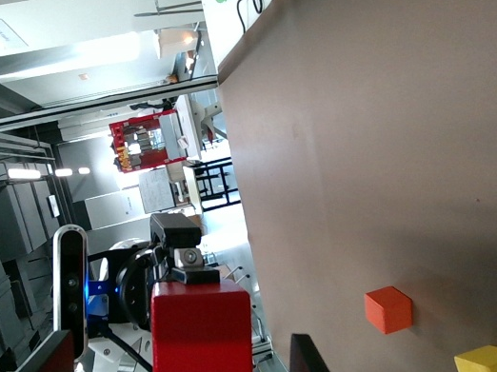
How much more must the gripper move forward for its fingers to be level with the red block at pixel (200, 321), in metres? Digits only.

0.020

